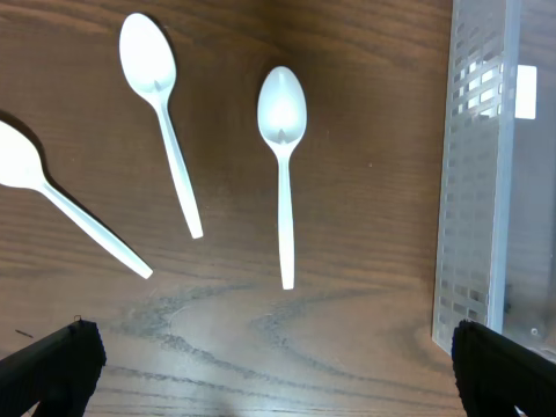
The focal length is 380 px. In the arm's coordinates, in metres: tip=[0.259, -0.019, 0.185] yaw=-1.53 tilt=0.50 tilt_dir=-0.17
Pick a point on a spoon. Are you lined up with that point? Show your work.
Spoon: at (0, 151)
Spot straight below the gripper: (241, 261)
Gap right in the image ≈ -0.175 m
Gap up in the image ≈ 0.079 m
Image right, in the arm's axes = (cos(yaw), sin(yaw)) = (cos(-1.53), sin(-1.53)) = (0.041, -0.999)
Image up, in the arm's axes = (-sin(yaw), cos(yaw)) = (0.999, 0.041)
Move = gap right × image right + gap up × image up = -0.175 × (0.041, -0.999) + 0.079 × (0.999, 0.041) = (0.072, 0.178) m
Target = tip + move = (0.259, -0.019) + (0.072, 0.178) = (0.331, 0.159) m
Length of the move = √(0.072² + 0.178²) = 0.192 m
Lined up (within 0.02 m)? 0.192 ≥ 0.02, so no
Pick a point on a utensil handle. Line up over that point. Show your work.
Utensil handle: at (114, 244)
Spot straight below the gripper: (241, 261)
Gap right in the image ≈ -0.096 m
Gap up in the image ≈ 0.012 m
Image right, in the arm's axes = (cos(yaw), sin(yaw)) = (cos(-1.53), sin(-1.53)) = (0.041, -0.999)
Image up, in the arm's axes = (-sin(yaw), cos(yaw)) = (0.999, 0.041)
Move = gap right × image right + gap up × image up = -0.096 × (0.041, -0.999) + 0.012 × (0.999, 0.041) = (0.008, 0.096) m
Target = tip + move = (0.259, -0.019) + (0.008, 0.096) = (0.267, 0.077) m
Length of the move = √(0.008² + 0.096²) = 0.096 m
Already lined up (within 0.02 m)? 0.096 ≥ 0.02, so no
